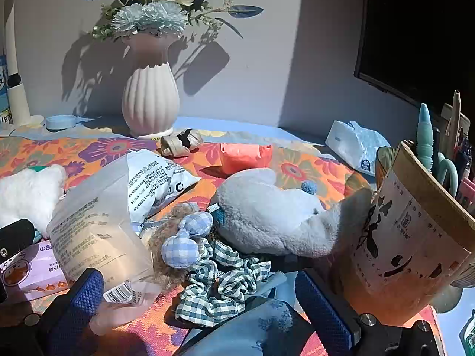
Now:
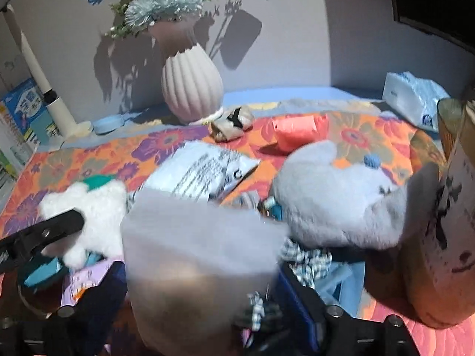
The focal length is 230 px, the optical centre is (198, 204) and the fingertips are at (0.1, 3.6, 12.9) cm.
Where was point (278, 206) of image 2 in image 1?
[221, 211]
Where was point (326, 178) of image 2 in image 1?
[268, 192]
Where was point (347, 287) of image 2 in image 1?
[282, 292]
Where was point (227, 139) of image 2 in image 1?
[173, 155]
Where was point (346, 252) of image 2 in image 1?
[280, 263]
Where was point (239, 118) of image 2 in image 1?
[189, 138]
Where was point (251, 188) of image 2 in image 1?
[191, 200]
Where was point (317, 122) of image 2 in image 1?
[262, 151]
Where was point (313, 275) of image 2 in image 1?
[255, 277]
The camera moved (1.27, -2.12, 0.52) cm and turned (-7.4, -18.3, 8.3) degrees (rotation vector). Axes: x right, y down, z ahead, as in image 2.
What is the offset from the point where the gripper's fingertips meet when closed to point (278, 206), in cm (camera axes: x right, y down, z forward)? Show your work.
Same point in image 1: (221, 211)
Lens distortion: small
Without the rotation = (221, 211) rotated by (7.4, 18.3, -8.3) degrees = (299, 171)
Shift in y = 171 - 206 = -35 px
Pixels from centre = 171 - 204 = -33 px
Depth = (focal length * move down - pixels from centre * move ahead) / shift = (230 * (-2.12) - (-33) * 0.52) / (-35) = (-487.6 - (-17.16)) / (-35) = -470.44 / (-35) = 13.4 cm
Right of the camera ≈ 5.0 cm
Down from the camera ≈ 0.1 cm
From the fingertips = (right, down, depth) - fingertips = (5.0, 0.1, 13.4) - (0.1, 3.6, 12.9) = (4.9, -3.5, 0.5) cm
Between the fingers? no
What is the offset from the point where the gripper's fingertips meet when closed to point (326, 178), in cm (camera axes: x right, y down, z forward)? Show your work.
Same point in image 1: (268, 192)
Lens distortion: significant, but it mostly cancels in the depth
Without the rotation = (268, 192) rotated by (7.4, 18.3, -8.3) degrees = (357, 139)
Shift in y = 139 - 178 = -39 px
Pixels from centre = 139 - 204 = -65 px
Depth = (focal length * move down - pixels from centre * move ahead) / shift = (230 * (-2.12) - (-65) * 0.52) / (-39) = (-487.6 - (-33.8)) / (-39) = -453.8 / (-39) = 11.6 cm
Right of the camera ≈ 7.3 cm
Down from the camera ≈ -1.5 cm
From the fingertips = (right, down, depth) - fingertips = (7.3, -1.5, 11.6) - (0.1, 3.6, 12.9) = (7.2, -5.1, -1.3) cm
Between the fingers? no
